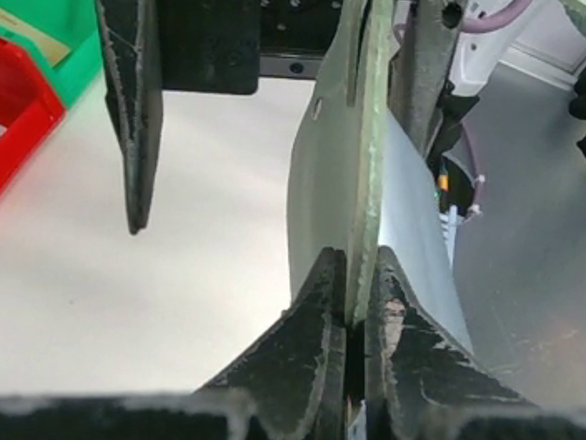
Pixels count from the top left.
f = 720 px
[request] Can you measure the surface at 19,134 to the surface at 150,122? No need to be exact. Tell me briefly.
[reply] The distance of the surface at 19,134 from the surface at 150,122 is about 375 mm.
[request] If I'm looking through this camera, how far away is the surface at 150,122? No need to be exact. Tell me briefly.
[reply] The surface at 150,122 has a depth from the camera of 251 mm.
[request] What's the z-distance of the surface at 212,62 from the camera? No need to be exact. Tell me briefly.
[reply] In camera coordinates, the surface at 212,62 has a depth of 289 mm.
[request] Can you measure the surface at 19,260 to the surface at 54,240? No need to be exact. Tell me briefly.
[reply] Going straight from the surface at 19,260 to the surface at 54,240 covers 30 mm.
